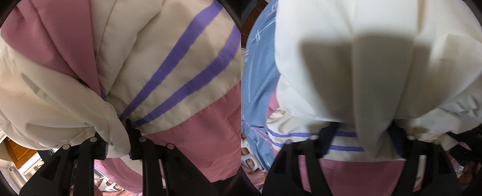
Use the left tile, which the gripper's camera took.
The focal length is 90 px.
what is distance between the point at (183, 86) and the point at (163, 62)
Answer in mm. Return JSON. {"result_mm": 26}
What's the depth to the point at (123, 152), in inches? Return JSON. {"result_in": 3.3}
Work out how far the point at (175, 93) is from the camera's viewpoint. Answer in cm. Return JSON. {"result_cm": 6.9}
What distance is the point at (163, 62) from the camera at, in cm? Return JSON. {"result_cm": 6.3}
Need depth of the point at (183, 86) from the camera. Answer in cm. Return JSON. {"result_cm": 6.2}
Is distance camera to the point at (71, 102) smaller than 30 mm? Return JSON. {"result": false}
